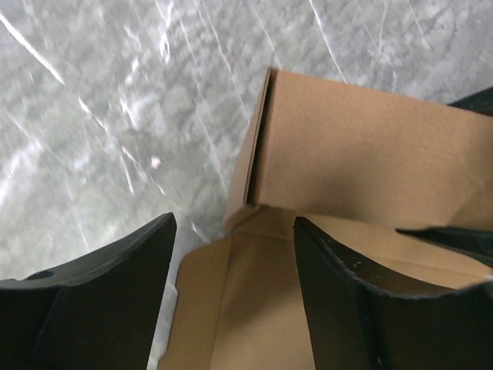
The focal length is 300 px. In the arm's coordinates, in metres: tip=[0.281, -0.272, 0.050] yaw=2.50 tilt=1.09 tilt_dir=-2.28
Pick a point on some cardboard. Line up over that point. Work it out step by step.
Cardboard: at (368, 162)
Going straight down, the gripper lands at: (233, 222)
Gap right in the picture ≈ 0.042 m
Gap up in the picture ≈ 0.018 m
Picture right, in the arm's axes = (cos(yaw), sin(yaw)) = (cos(2.50), sin(2.50)) = (-0.801, 0.598)
Picture up, in the arm's axes = (-sin(yaw), cos(yaw)) = (-0.598, -0.801)
Move = gap right × picture right + gap up × picture up = 0.042 × (-0.801, 0.598) + 0.018 × (-0.598, -0.801) = (-0.044, 0.011) m
Goal = tip + move = (0.281, -0.272) + (-0.044, 0.011) = (0.237, -0.261) m
Length of the move = √((-0.044)² + 0.011²) = 0.045 m
Lined up to begin with (within 0.02 m)? 0.045 ≥ 0.02, so no
